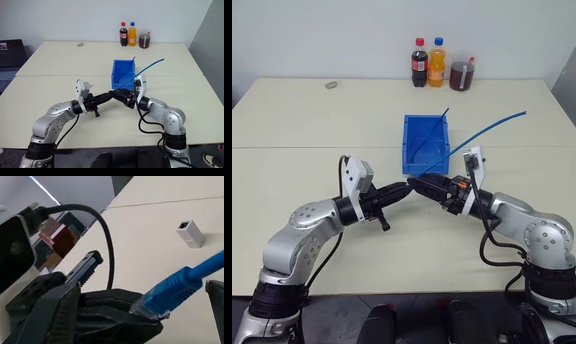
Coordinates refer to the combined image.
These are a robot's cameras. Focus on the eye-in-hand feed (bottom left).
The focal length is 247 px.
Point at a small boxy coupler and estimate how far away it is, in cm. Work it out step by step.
Location: (191, 235)
Edges: (181, 222), (200, 246)
Size in the image = √((200 - 181)² + (246 - 222)²) = 31 px
Physical size ≈ 4.1 cm
Distance from the camera = focal length × physical size / size in the image = 247 × 4.1 / 31 = 32.7 cm
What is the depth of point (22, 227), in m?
0.17
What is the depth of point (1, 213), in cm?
16.3
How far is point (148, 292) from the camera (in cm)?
11.1
